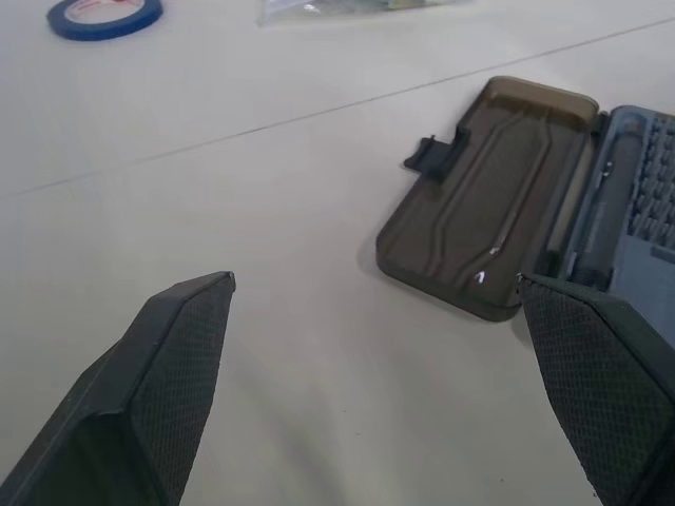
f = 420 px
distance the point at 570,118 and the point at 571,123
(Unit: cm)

Best guess: 0.5 centimeters.

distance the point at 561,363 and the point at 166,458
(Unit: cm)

Best guess: 7.4 centimeters.

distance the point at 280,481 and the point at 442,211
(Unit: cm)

Best guess: 16.3 centimeters.

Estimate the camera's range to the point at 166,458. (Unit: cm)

I'd estimate 6.4 centimeters.

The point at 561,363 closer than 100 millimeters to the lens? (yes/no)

yes

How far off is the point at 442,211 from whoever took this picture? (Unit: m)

Its depth is about 0.243 meters.

